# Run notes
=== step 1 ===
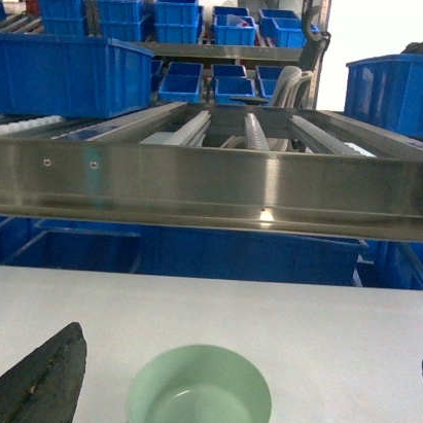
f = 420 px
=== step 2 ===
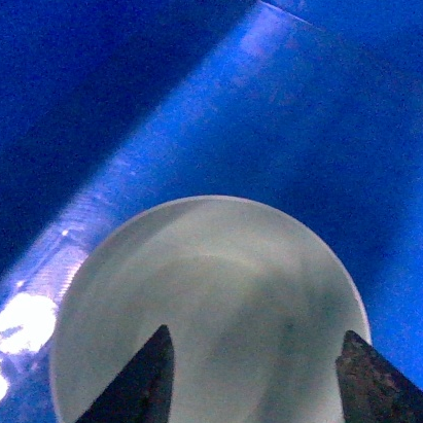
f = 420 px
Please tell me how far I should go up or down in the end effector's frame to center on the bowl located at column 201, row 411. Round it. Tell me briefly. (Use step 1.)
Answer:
Just 25 centimeters down.
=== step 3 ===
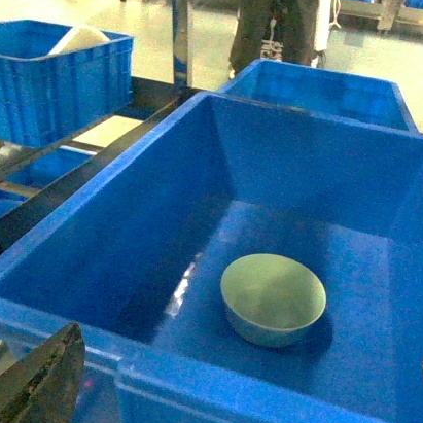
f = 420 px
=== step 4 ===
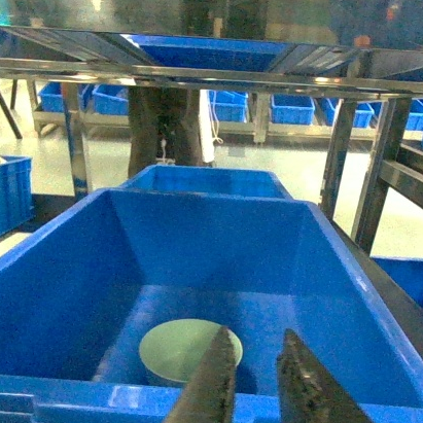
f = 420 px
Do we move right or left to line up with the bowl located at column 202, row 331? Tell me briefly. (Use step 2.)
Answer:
My answer: left.
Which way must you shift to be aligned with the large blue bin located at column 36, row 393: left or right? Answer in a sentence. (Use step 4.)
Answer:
It's left for the large blue bin located at column 36, row 393.
